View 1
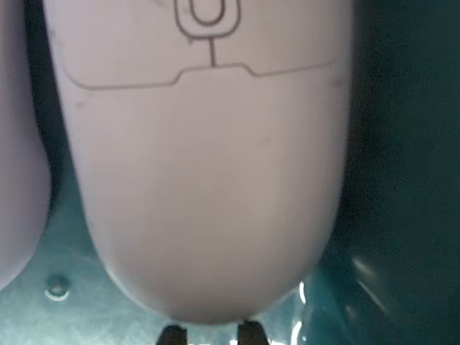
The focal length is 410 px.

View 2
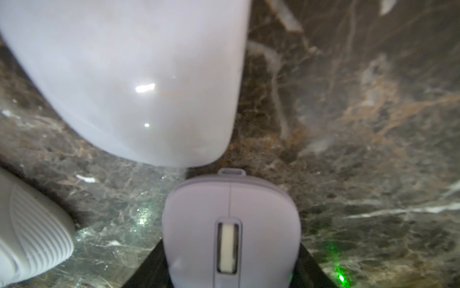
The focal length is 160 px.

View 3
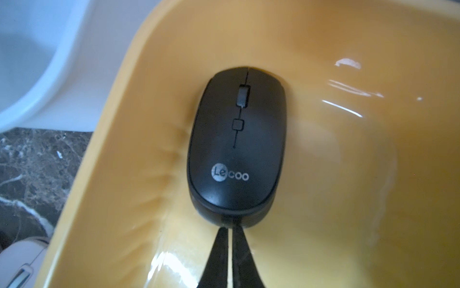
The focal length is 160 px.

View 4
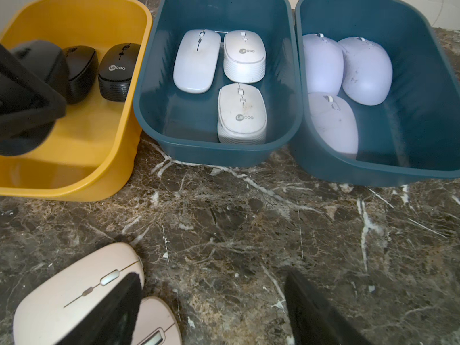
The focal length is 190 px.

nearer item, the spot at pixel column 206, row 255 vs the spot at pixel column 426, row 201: spot at pixel column 206, row 255
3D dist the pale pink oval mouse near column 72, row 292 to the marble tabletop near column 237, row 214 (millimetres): 162
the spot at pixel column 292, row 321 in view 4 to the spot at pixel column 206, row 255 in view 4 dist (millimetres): 119
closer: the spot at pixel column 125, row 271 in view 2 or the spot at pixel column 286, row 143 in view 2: spot at pixel column 286, row 143 in view 2
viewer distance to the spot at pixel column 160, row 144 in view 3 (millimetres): 95
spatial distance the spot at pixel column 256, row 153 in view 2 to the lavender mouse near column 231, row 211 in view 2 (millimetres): 25
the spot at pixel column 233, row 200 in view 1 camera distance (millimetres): 77
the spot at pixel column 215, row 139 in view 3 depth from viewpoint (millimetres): 91
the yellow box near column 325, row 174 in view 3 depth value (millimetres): 111
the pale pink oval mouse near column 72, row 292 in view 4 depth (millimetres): 152
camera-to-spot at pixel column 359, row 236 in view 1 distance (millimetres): 105
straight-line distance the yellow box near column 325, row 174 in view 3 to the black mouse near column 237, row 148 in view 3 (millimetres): 67
